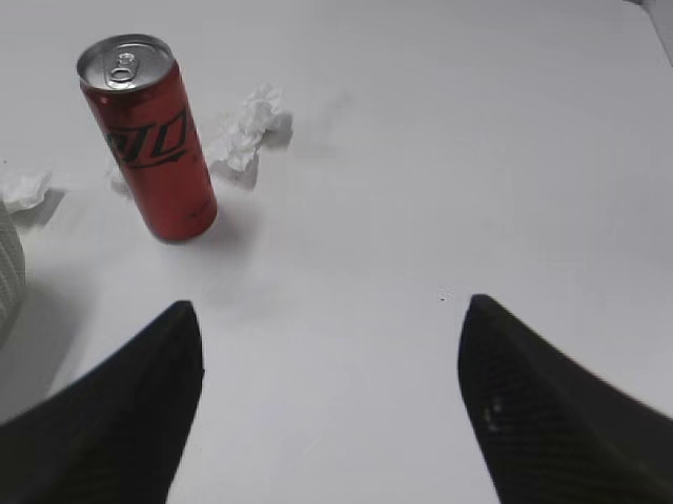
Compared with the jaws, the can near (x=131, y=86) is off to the left.
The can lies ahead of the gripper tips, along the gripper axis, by 0.19 m.
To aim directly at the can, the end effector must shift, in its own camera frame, up.
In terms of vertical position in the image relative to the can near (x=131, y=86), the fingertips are further down.
